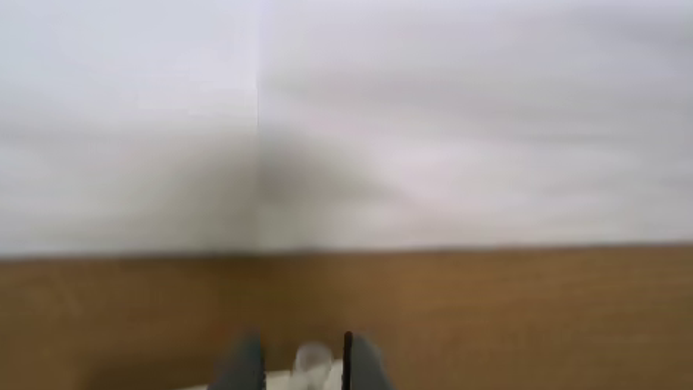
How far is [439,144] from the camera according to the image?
329mm

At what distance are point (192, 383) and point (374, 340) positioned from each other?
13.7 centimetres

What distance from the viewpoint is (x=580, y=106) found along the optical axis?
1.035 feet

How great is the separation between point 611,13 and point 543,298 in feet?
0.749

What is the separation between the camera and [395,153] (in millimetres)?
332

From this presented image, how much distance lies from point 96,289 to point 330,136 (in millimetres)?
224

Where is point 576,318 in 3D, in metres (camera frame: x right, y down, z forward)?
(0.183, 0.100, 0.398)

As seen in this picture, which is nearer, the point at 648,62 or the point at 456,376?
the point at 648,62

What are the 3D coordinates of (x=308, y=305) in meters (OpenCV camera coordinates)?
(-0.031, 0.087, 0.376)

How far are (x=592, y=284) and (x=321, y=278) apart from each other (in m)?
0.230

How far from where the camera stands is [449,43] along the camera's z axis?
0.271 m

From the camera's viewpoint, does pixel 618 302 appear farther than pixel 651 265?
No

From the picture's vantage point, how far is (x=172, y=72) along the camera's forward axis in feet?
0.859

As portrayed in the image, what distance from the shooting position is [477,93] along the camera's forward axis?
0.984 feet

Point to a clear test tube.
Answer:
(311,387)

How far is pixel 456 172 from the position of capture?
35.3cm

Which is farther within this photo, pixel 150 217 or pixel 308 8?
pixel 150 217

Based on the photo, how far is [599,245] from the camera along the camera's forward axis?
0.448m
